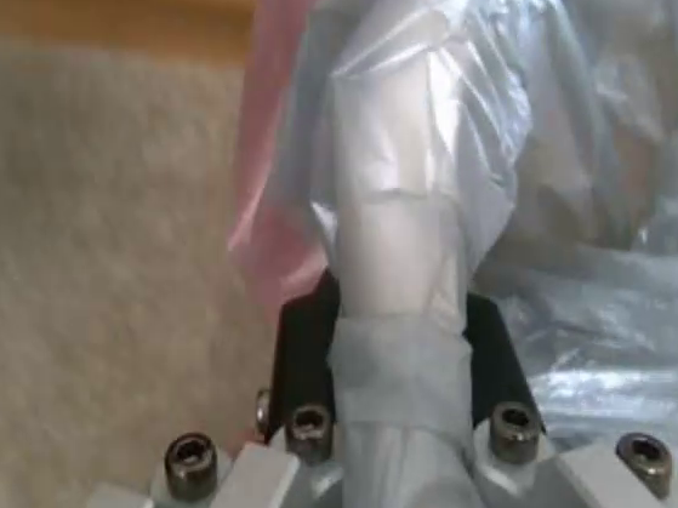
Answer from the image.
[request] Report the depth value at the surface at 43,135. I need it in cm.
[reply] 38.3 centimetres.
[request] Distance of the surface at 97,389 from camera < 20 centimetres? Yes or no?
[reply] No.
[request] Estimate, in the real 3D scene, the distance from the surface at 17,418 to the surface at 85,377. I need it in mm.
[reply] 39 millimetres.
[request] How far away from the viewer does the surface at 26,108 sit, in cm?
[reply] 38.7 centimetres.
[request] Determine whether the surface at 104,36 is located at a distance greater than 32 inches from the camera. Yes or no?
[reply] No.
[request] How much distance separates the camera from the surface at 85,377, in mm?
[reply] 339 millimetres.
